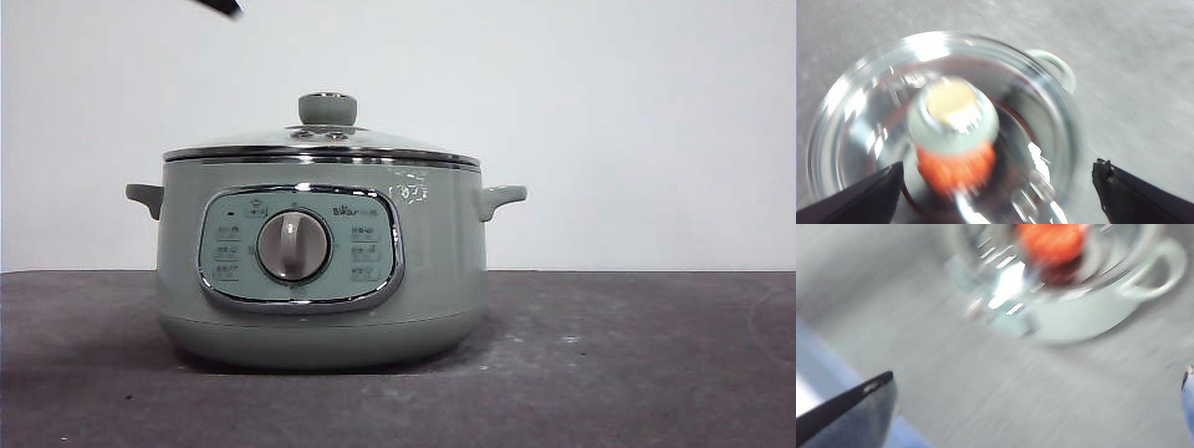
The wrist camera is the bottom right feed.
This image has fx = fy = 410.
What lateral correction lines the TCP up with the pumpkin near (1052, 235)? Right: 1.4cm
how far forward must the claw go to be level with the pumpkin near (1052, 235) 34.2cm
